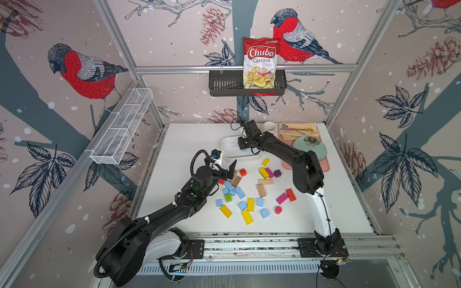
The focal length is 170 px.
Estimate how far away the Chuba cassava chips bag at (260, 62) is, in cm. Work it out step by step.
Actual size ≈ 16.6 cm
Edge pixels: (243, 62), (276, 63)
Apparent size = sqrt((276 - 243)^2 + (63 - 62)^2) = 33 px
Depth = focal length * actual size / apparent size = 170 * 16.6 / 33 = 85.5 cm
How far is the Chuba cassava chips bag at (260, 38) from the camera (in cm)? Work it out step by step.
Actual size ≈ 17.1 cm
Edge pixels: (243, 37), (278, 38)
Apparent size = sqrt((278 - 243)^2 + (38 - 37)^2) = 35 px
Depth = focal length * actual size / apparent size = 170 * 17.1 / 35 = 83.1 cm
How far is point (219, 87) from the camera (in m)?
0.944
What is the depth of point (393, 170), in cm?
76.5
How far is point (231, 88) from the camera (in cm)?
106.6
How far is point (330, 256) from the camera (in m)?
0.719
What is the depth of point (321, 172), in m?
0.614
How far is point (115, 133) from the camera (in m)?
0.761
